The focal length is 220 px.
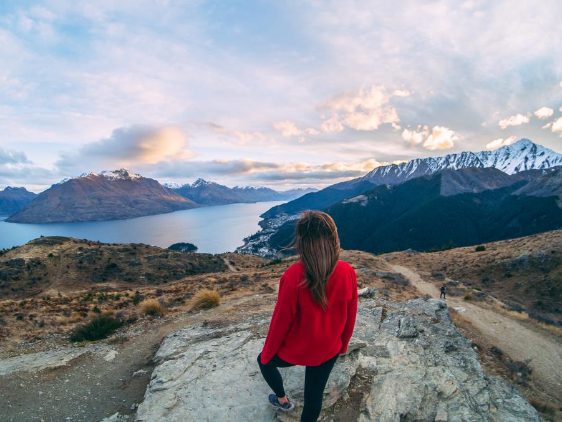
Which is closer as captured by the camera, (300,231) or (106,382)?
(300,231)

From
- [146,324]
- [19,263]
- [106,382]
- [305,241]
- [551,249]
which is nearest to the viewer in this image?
[305,241]

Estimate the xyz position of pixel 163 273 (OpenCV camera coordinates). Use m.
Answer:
(-22.14, 11.95, 37.95)

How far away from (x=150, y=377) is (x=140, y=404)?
172cm

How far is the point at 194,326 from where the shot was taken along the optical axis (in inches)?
278

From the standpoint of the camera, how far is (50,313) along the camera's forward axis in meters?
8.67

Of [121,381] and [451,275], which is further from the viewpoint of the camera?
[451,275]

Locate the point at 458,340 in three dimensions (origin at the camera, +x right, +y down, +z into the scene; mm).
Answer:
(5076, 3842, 6832)

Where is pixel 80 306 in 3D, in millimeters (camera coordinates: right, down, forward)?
(-10510, 5027, 10190)

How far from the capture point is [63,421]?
119 inches

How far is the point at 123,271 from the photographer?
35.9 m

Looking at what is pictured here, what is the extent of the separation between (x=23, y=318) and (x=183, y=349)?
8257mm

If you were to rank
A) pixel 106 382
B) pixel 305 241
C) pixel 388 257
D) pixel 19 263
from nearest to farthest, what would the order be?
pixel 305 241, pixel 106 382, pixel 19 263, pixel 388 257

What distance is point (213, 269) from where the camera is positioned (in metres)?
46.7

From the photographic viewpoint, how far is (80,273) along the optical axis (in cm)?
3302

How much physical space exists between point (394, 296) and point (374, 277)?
6.90m

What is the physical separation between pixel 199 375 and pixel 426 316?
803 cm

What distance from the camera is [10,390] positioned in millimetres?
3550

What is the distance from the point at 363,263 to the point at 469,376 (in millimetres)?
30090

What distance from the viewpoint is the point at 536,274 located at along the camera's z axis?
1336 inches

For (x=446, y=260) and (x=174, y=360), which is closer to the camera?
(x=174, y=360)

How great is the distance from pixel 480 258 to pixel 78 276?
2637 inches

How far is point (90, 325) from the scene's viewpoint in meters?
6.84
